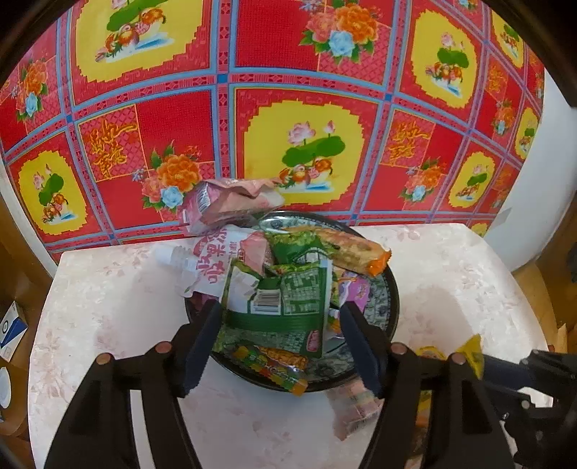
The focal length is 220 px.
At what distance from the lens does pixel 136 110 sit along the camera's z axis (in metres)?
0.125

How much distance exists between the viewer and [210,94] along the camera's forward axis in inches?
5.28

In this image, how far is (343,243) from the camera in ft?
0.576

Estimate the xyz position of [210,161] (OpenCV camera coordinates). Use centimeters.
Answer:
(-6.0, -7.4, 17.7)

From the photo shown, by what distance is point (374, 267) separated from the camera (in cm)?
15.9

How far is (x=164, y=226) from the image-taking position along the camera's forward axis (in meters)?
0.215

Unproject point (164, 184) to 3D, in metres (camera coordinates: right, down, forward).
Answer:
(-0.108, -0.058, 0.181)

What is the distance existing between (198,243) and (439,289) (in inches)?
9.57

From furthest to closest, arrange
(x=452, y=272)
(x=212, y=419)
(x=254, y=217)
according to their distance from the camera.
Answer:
(x=452, y=272), (x=254, y=217), (x=212, y=419)

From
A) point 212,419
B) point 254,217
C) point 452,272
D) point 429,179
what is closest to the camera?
point 212,419

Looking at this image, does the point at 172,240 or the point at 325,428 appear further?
the point at 172,240

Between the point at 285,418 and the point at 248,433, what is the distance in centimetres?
2.7

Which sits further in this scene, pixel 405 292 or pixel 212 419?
pixel 405 292

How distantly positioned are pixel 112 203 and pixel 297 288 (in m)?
0.204

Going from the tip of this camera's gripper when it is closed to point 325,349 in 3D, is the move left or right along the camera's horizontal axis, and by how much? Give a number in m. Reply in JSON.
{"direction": "right", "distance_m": 0.033}

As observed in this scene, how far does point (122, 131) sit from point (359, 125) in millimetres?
211

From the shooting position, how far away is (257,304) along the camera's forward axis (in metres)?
0.107

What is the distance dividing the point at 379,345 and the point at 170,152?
199 millimetres

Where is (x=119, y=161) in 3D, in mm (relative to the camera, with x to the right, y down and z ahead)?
(-146, -77, 151)

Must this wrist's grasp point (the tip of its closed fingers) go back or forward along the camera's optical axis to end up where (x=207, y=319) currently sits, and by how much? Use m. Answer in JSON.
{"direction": "back", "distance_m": 0.035}

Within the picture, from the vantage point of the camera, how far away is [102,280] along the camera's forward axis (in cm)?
16.5

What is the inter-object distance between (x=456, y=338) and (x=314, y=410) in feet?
0.499

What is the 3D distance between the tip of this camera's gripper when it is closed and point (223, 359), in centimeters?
5.0

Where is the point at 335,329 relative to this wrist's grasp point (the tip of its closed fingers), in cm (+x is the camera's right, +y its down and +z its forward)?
(3.7, 2.0, 0.3)

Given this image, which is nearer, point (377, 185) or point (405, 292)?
point (405, 292)

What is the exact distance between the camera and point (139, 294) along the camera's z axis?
163 mm

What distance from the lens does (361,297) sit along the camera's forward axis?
6.19 inches
